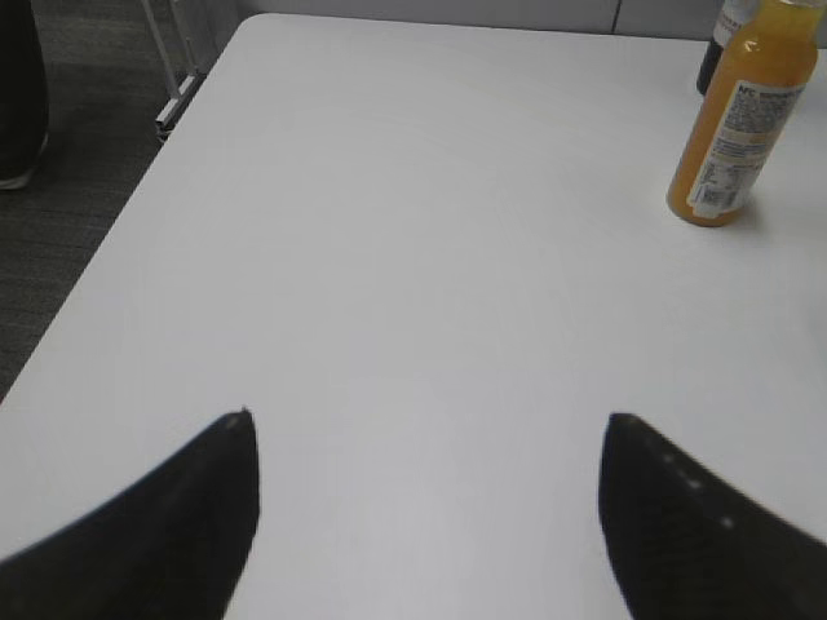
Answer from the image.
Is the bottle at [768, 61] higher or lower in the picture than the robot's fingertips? In the picture, the bottle at [768, 61] appears higher than the robot's fingertips.
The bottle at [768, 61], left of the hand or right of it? Right, that's it.
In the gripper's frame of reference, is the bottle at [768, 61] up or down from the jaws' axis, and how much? The gripper should go 68mm up.
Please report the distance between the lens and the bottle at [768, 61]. Looks like 385mm.
